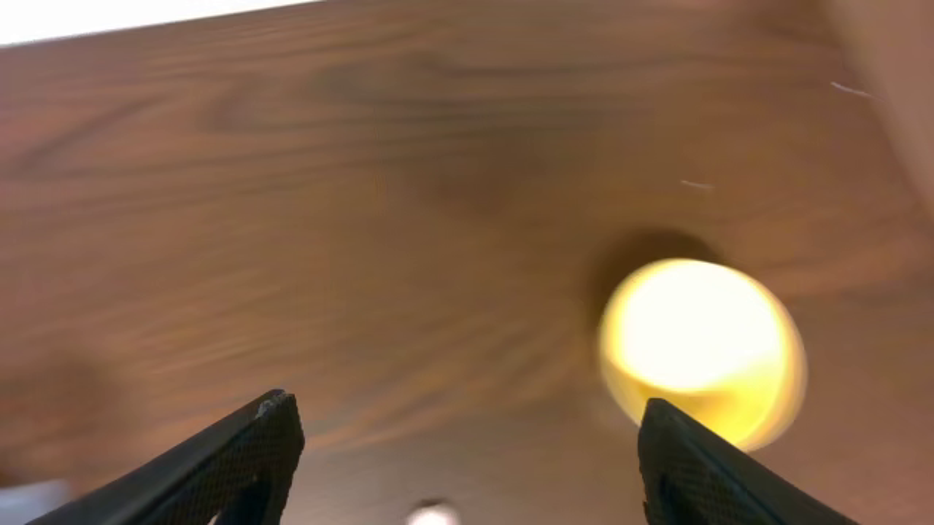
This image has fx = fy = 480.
Operator: How far must the end effector move forward until its tips are level with the yellow bowl at [702, 350] (inches)? Answer in JSON.
Robot: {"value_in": 8.3}
Operator: How far across, left or right, is the yellow bowl at [702, 350] from the jaws (inches)? Answer in JSON. Count right as positive.
Robot: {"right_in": 6.7}
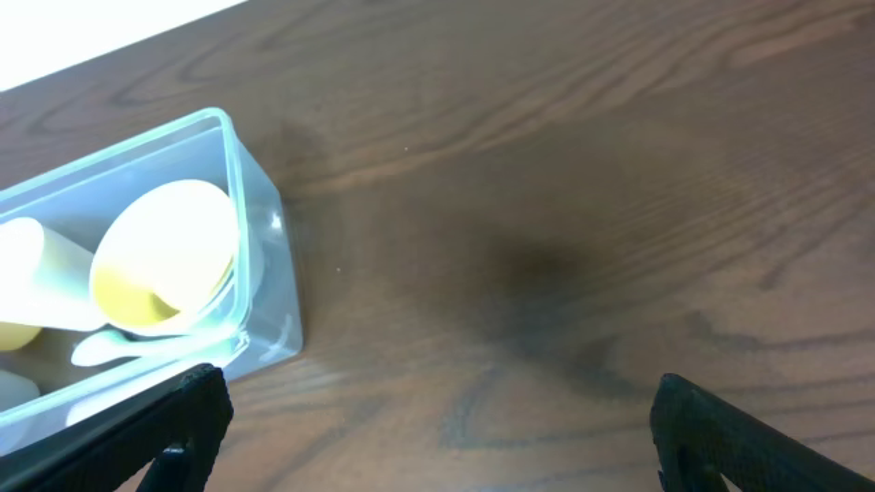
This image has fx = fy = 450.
Operator: How far must the end effector move forward until its tips are level with the container at [77, 197] (inches)? Answer in JSON.
Robot: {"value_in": 10.2}
Operator: How far across, left or right, is the container at [77, 197] from the jaws (inches)? Answer in JSON. Use signs: + is right.
Robot: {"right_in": -11.2}
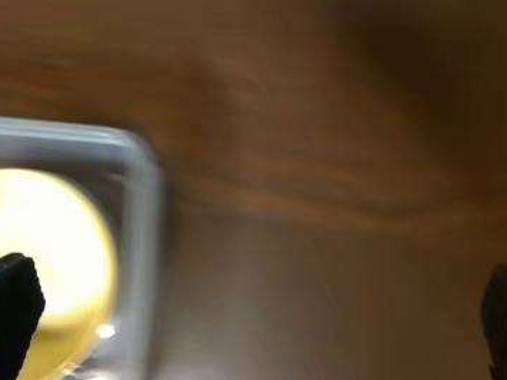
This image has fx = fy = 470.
Operator: How far must the end effector move forward until its tips are level with the yellow bowl at [3, 210] (inches)? Answer in JSON.
Robot: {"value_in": 5.8}
Operator: How far across, left or right, is the yellow bowl at [3, 210] from the jaws (inches)? Answer in JSON. Use signs: + is right.
Robot: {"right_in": -5.7}
